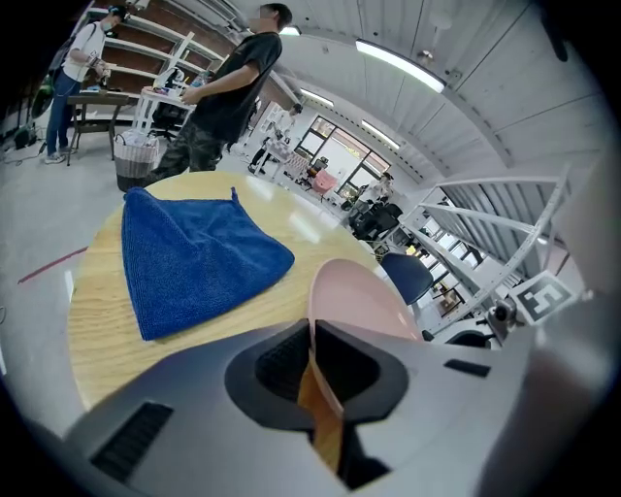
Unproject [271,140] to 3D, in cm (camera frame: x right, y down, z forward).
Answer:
(-68.5, -197.0, 227.9)

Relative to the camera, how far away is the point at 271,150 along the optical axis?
7.780ft

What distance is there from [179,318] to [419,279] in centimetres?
117.8

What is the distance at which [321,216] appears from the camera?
441 mm

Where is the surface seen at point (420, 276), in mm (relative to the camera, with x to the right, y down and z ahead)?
(784, 195, 880)

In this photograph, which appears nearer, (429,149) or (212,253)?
(212,253)

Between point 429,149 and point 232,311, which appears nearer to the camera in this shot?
point 232,311

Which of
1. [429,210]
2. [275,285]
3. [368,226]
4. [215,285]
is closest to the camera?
[215,285]

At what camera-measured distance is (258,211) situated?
246 mm

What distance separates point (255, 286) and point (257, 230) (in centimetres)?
8.3

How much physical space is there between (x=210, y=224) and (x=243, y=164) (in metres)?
3.50

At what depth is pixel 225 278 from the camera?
115mm

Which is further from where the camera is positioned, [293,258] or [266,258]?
[293,258]

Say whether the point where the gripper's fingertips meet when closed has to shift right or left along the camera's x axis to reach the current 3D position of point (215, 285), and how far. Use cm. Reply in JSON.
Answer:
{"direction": "left", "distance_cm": 8.2}

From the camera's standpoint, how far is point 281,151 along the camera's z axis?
91.39 inches

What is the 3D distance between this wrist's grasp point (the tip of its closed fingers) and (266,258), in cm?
8.5

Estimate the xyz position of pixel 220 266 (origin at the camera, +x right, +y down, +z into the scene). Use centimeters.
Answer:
(-7.7, 1.6, 11.8)

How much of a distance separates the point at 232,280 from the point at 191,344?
60mm

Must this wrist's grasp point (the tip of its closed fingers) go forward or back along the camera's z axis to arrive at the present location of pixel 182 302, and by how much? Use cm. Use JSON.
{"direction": "back", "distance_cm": 3.0}

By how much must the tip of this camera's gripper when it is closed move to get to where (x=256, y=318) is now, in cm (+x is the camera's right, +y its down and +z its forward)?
(-5.4, 0.9, 0.8)

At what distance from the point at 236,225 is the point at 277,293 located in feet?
0.31

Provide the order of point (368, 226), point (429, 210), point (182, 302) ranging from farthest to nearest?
point (368, 226) → point (429, 210) → point (182, 302)

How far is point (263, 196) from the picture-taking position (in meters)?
0.30

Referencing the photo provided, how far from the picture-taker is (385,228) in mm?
2360

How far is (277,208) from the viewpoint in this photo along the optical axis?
0.980 ft

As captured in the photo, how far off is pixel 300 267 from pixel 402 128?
4.38m

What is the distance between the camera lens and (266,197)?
0.996 feet
